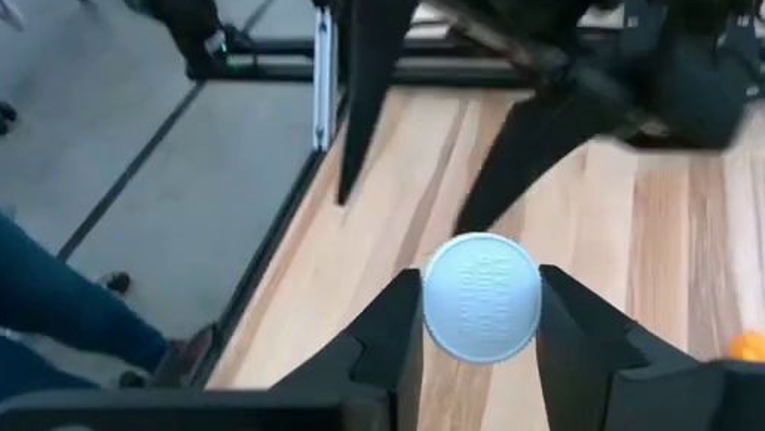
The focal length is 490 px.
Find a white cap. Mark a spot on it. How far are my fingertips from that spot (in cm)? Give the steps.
Where the fingertips would meet: pixel (465, 284), depth ≈ 10.9 cm
White cap: pixel (480, 275), depth ≈ 10.3 cm
Ahead = object depth − fingertip depth = 10.3 − 10.9 = -0.6 cm
Right of the fingertips ≈ 0.3 cm
Down from the fingertips ≈ -0.3 cm
Straight-line distance = √(ahead² + right² + down²) = √((-0.6)² + 0.3² + (-0.3)²) = 0.7 cm
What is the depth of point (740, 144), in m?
0.439
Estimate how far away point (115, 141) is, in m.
1.970
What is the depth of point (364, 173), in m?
0.523
